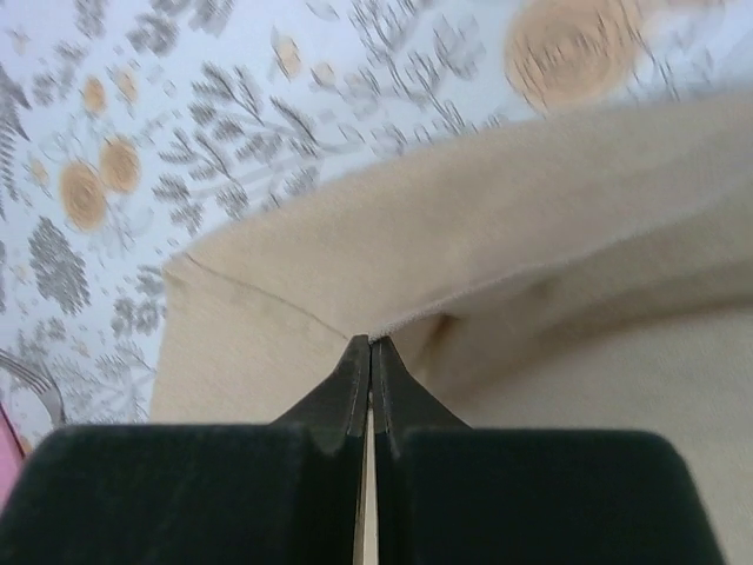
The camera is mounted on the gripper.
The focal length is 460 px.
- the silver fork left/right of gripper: left
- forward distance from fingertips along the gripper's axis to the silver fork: 7.8 centimeters
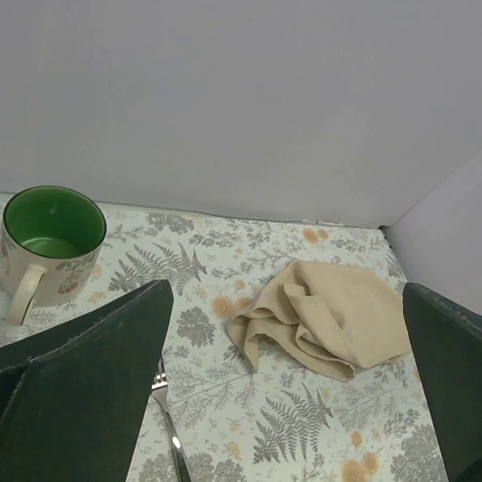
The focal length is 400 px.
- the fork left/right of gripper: left
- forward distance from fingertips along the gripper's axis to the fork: 8.6 centimeters
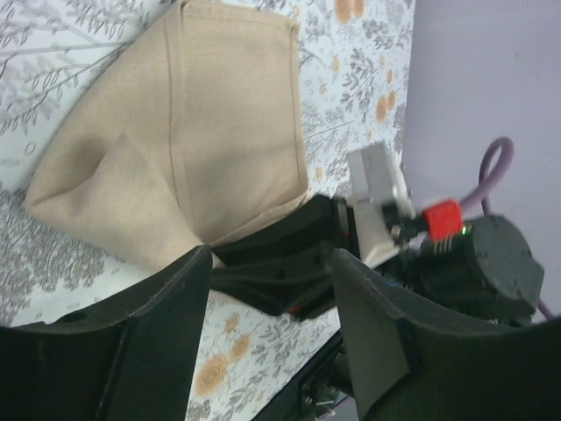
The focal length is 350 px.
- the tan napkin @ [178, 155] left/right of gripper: left
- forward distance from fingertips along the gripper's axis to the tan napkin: 12.1 centimeters
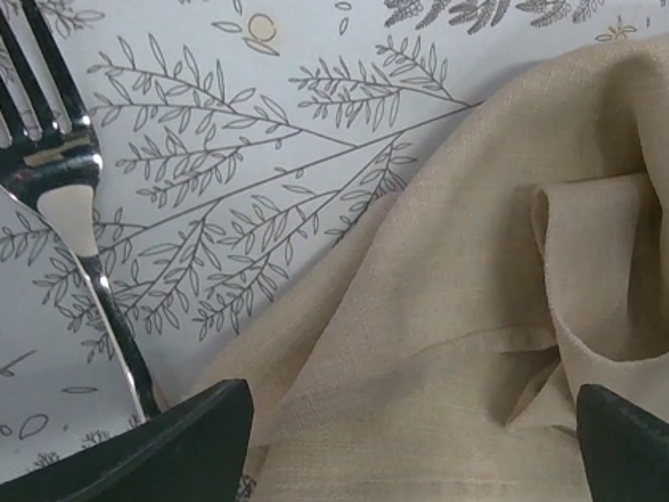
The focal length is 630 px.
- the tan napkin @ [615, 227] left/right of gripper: right
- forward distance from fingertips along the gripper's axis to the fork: 4.7 centimeters
